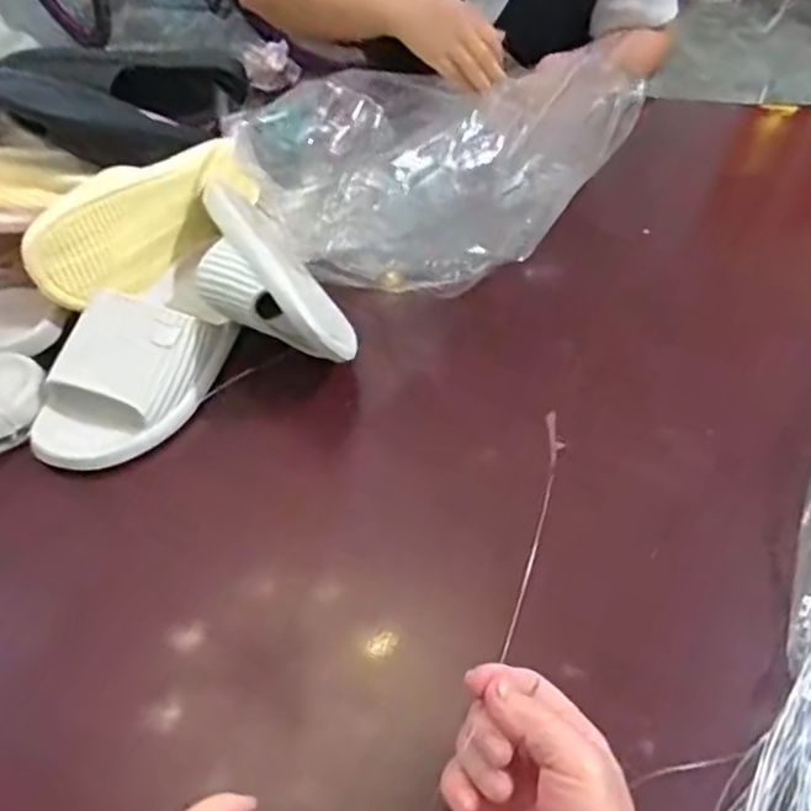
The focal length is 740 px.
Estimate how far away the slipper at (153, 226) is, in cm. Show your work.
Edges: (29, 278), (233, 144)
Real span across the line of sight ≈ 22.4 cm
Span in the image = √((233 - 29)² + (278 - 144)²) = 244 px
Distance from the camera = focal length · real span / span in the image = 740 · 22.4 / 244 = 67.9 cm
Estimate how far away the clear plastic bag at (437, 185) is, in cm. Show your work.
Edges: (235, 154), (641, 111)
Real span across the line of sight ≈ 40.8 cm
Span in the image = √((641 - 235)² + (154 - 111)²) = 408 px
Distance from the camera = focal length · real span / span in the image = 740 · 40.8 / 408 = 74.0 cm
